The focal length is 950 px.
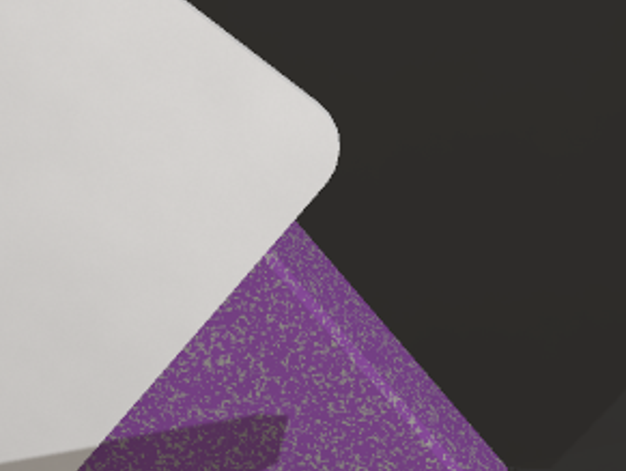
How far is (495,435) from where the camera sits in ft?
3.324

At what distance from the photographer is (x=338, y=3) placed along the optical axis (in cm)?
83.3

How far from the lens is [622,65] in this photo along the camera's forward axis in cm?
83.1

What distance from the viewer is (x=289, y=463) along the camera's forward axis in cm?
24.2

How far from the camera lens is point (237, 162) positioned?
20.6 cm

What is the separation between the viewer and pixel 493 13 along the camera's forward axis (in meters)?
0.823

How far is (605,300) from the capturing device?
931 mm

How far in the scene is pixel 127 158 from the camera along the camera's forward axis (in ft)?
0.683
